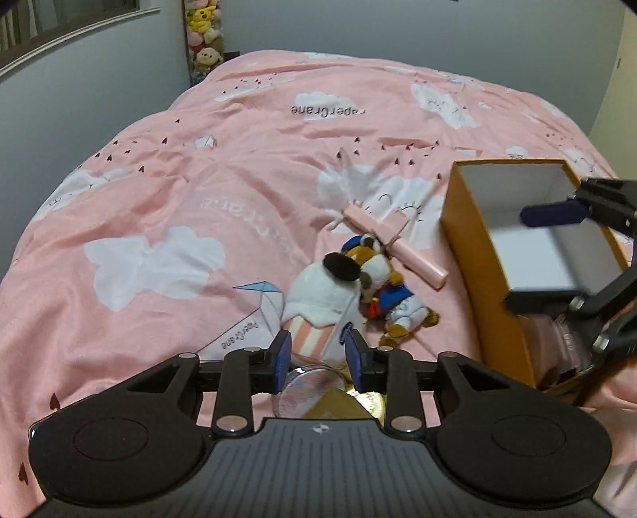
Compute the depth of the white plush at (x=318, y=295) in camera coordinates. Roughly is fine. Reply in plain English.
The white plush at (x=318, y=295) has a depth from the camera of 0.28 m.

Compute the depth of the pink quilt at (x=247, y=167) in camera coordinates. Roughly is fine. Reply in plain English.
The pink quilt at (x=247, y=167) has a depth from the camera of 0.37 m.

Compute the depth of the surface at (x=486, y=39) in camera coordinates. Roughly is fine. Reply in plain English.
The surface at (x=486, y=39) has a depth from the camera of 1.37 m.

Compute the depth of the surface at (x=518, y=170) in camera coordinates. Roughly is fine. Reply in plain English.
The surface at (x=518, y=170) has a depth from the camera of 0.36 m.

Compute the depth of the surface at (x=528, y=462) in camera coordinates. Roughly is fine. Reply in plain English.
The surface at (x=528, y=462) has a depth from the camera of 0.04 m.

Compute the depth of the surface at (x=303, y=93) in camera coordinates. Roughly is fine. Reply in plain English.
The surface at (x=303, y=93) has a depth from the camera of 0.63 m.

